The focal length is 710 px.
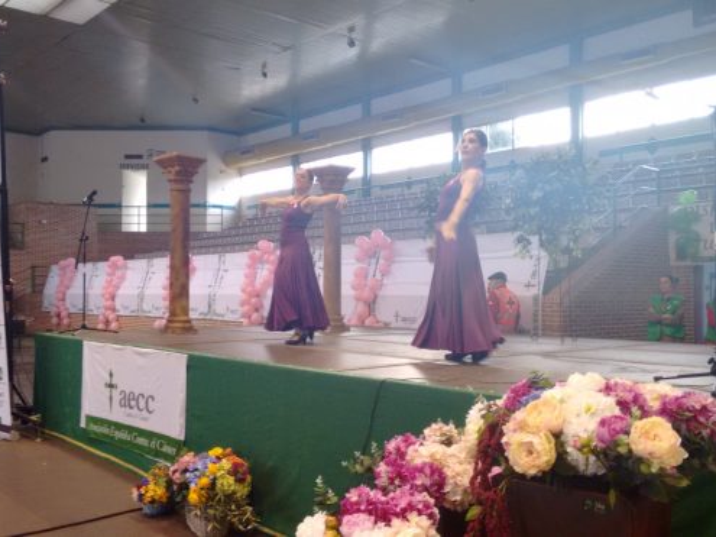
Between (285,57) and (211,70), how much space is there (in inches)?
70.8

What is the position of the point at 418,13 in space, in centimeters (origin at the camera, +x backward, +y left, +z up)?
(-1153, -99, 416)

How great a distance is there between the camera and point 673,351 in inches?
195

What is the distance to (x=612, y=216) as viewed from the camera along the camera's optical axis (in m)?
9.34

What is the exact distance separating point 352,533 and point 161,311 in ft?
33.0

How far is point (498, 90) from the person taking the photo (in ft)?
43.5

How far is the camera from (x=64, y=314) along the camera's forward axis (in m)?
14.6

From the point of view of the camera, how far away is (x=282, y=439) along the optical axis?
3258mm

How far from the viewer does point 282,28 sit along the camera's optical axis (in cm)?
1212

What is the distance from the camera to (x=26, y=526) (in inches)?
129

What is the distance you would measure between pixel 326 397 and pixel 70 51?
12.5 meters

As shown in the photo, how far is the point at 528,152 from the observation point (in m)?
13.8

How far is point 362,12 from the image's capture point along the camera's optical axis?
11.4 metres

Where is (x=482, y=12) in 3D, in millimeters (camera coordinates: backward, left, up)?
(-11576, -2042, 4202)

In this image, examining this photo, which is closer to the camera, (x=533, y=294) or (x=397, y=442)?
(x=397, y=442)

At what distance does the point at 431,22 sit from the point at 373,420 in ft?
34.3

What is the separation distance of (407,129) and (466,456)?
14242mm

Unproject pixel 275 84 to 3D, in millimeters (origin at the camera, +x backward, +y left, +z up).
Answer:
(-15822, 1846, 4115)

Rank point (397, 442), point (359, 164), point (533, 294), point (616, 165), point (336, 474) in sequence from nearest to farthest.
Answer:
point (397, 442) < point (336, 474) < point (533, 294) < point (616, 165) < point (359, 164)

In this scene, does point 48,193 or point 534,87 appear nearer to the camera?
point 534,87

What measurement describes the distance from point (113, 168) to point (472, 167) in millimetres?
17339

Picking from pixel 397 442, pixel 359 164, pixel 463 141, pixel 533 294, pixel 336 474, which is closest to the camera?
pixel 397 442
